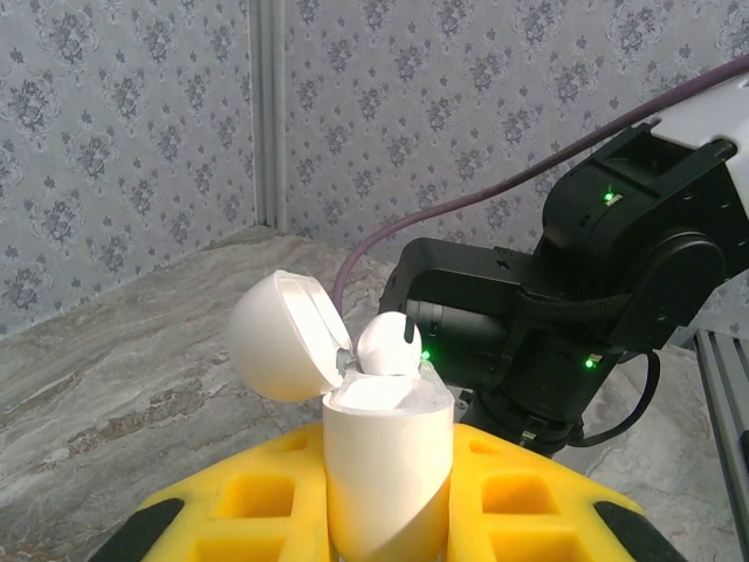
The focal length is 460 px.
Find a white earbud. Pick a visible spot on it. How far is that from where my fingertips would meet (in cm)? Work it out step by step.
Where the fingertips would meet: pixel (386, 454), depth ≈ 9.3 cm
White earbud: pixel (389, 348), depth ≈ 9.8 cm
Forward = object depth − fingertip depth = 9.8 − 9.3 = 0.5 cm
Right of the fingertips ≈ 0.1 cm
Down from the fingertips ≈ -2.1 cm
Straight-line distance = √(forward² + right² + down²) = √(0.5² + 0.1² + (-2.1)²) = 2.2 cm
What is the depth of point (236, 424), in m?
0.417
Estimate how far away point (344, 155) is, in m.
0.782
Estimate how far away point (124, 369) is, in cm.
46.7
